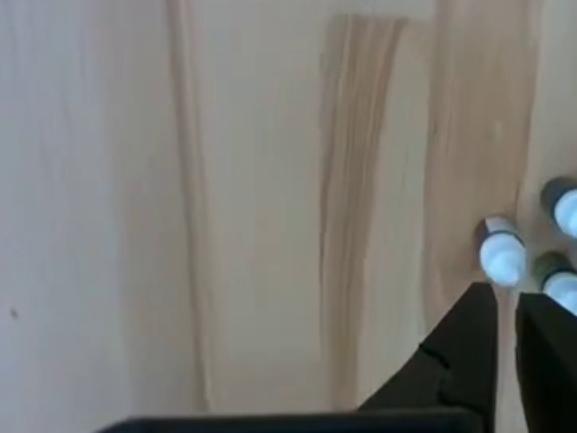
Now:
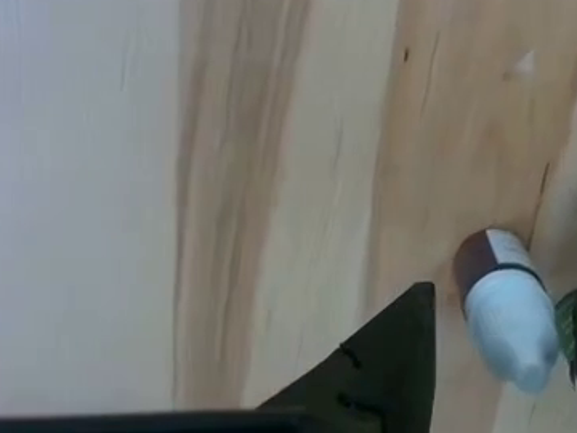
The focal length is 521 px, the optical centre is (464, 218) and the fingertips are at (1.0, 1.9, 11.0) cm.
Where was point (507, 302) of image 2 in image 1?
[499, 250]
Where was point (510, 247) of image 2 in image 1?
[499, 224]
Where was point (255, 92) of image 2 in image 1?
[358, 161]
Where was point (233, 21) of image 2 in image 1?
[345, 127]
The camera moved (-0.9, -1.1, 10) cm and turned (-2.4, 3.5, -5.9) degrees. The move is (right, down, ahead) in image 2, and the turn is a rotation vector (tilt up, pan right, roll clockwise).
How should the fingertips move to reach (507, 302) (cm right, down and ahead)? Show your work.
In image 1: (499, 250)
Lens distortion: small
With the camera's turn undone = (499, 250) rotated by (2.4, -3.5, 5.9) degrees = (465, 230)
Parallax in y = 230 - 302 = -72 px
Pixels from centre = 230 - 218 = 12 px
Depth = (focal length * move down - pixels from centre * move ahead) / parallax = (521 * (-1.1) - 12 * 10) / (-72) = (-573.1 - 120) / (-72) = -693.1 / (-72) = 9.6 cm
Right of the camera = (x - centre x) * depth / focal length = (507 - 464) * 9.6 / 521 = 0.8 cm
Down from the camera = (y - centre y) * depth / focal length = (302 - 218) * 9.6 / 521 = 1.5 cm
From the fingertips = (right, down, depth) - fingertips = (0.8, 1.5, 9.6) - (1.0, 1.9, 11.0) = (-0.2, -0.4, -1.4) cm
Is that point where the fingertips would close? yes
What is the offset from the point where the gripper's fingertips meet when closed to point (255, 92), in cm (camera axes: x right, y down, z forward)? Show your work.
In image 1: (358, 161)
Lens distortion: small
With the camera's turn undone = (358, 161) rotated by (2.4, -3.5, 5.9) degrees = (331, 125)
Parallax in x = 331 - 255 = 76 px
Pixels from centre = 331 - 464 = -133 px
Depth = (focal length * move right - pixels from centre * move ahead) / parallax = (521 * (-0.9) - (-133) * 10) / 76 = (-468.9 - (-1330)) / 76 = 861.1 / 76 = 11.3 cm
Right of the camera = (x - centre x) * depth / focal length = (255 - 464) * 11.3 / 521 = -4.5 cm
Down from the camera = (y - centre y) * depth / focal length = (92 - 218) * 11.3 / 521 = -2.7 cm
From the fingertips = (right, down, depth) - fingertips = (-4.5, -2.7, 11.3) - (1.0, 1.9, 11.0) = (-5.5, -4.6, 0.3) cm
Is that point where the fingertips would close? no
